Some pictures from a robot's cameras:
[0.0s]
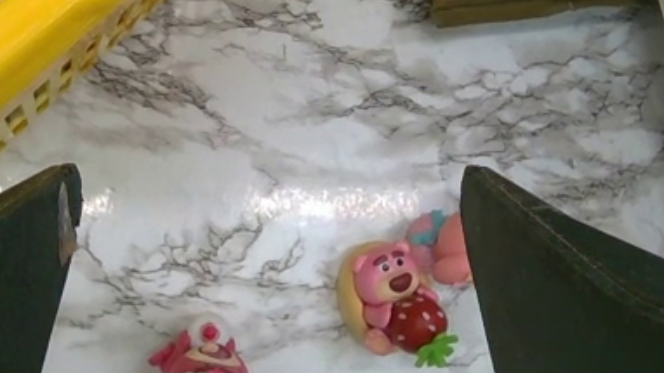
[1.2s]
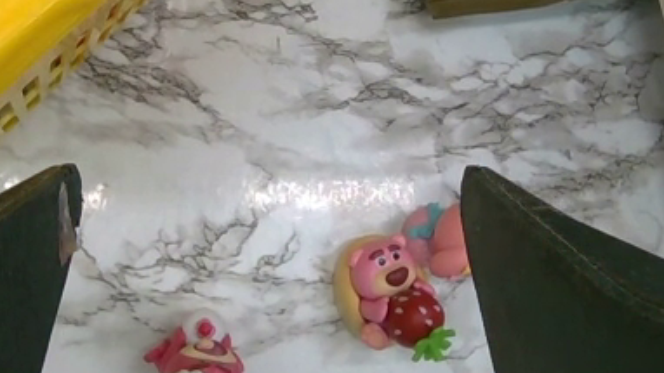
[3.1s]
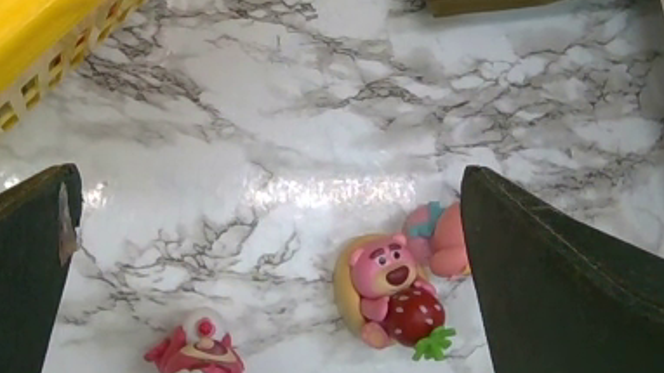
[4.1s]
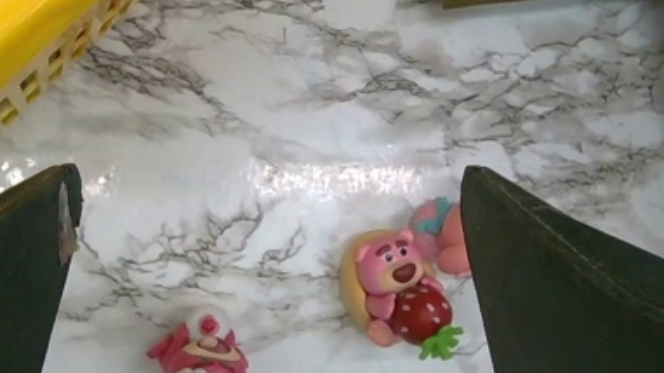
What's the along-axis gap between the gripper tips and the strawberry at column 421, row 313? 5.5 cm ahead.
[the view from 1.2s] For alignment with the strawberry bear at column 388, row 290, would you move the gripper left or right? Right, as far as I can tell.
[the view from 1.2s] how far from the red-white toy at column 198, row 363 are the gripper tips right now Approximately 19.9 cm.
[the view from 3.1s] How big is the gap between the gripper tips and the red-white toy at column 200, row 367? 19.5 cm in a straight line.
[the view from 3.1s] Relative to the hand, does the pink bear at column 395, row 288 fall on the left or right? My answer: right.
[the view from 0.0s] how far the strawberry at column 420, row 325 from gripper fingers Close to 23.3 cm.
